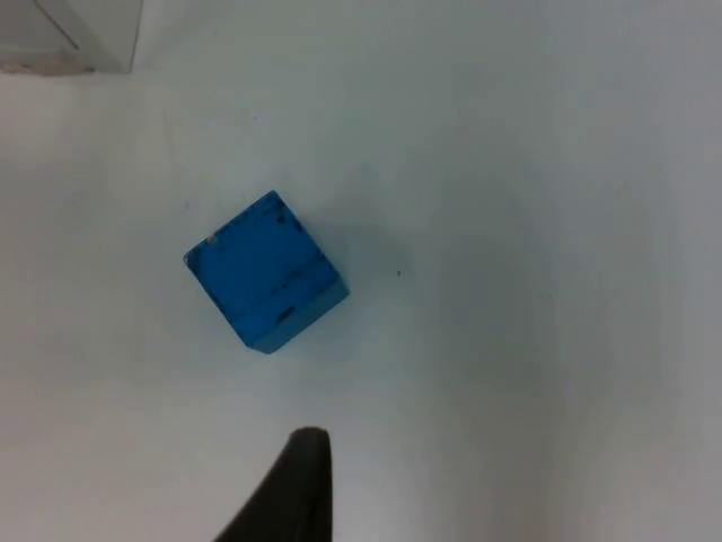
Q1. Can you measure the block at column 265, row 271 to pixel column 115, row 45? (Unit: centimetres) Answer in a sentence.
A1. Measured point to point, the block at column 265, row 271 and pixel column 115, row 45 are 14.9 cm apart.

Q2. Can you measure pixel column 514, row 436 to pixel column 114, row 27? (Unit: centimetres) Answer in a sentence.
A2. Measured point to point, pixel column 514, row 436 and pixel column 114, row 27 are 27.4 cm apart.

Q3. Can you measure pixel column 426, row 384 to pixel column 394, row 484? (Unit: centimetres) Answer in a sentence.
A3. Measured point to point, pixel column 426, row 384 and pixel column 394, row 484 are 4.8 cm apart.

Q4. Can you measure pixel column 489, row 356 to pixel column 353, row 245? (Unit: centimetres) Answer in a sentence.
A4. Measured point to point, pixel column 489, row 356 and pixel column 353, row 245 are 8.4 cm apart.

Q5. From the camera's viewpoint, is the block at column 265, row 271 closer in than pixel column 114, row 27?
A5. Yes

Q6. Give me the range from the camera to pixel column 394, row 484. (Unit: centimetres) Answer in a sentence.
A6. Pixel column 394, row 484 lies at roughly 31.6 cm from the camera.

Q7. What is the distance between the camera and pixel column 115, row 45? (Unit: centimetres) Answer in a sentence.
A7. Pixel column 115, row 45 is at a depth of 34.3 cm.

